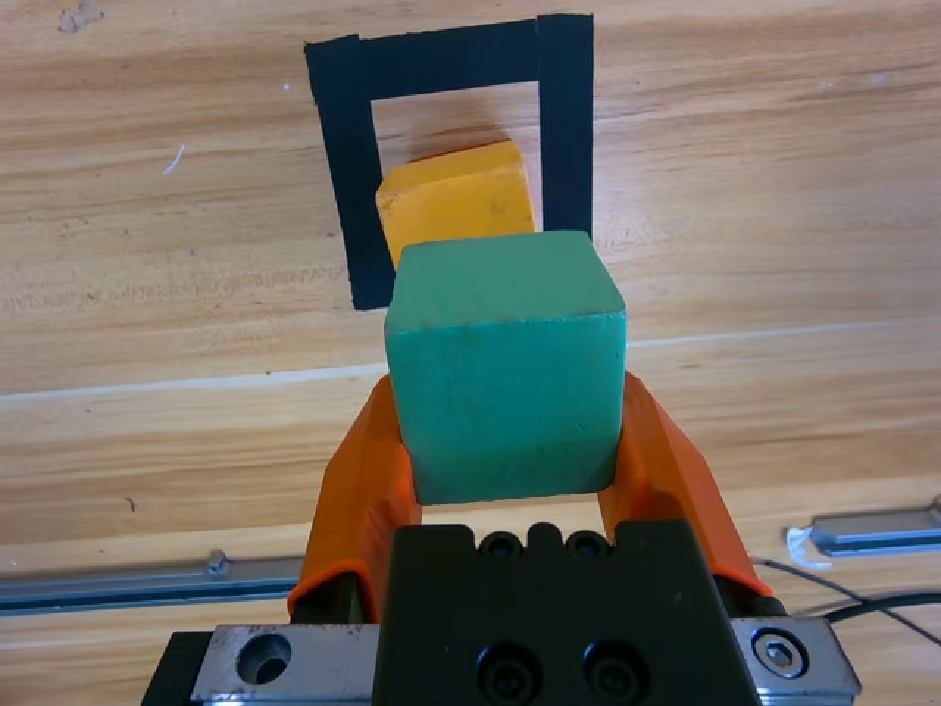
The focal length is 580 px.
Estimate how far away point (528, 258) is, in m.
0.116
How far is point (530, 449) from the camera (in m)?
0.109
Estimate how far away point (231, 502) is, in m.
0.300
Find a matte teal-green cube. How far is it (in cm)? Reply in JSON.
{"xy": [507, 369], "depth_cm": 10.0}
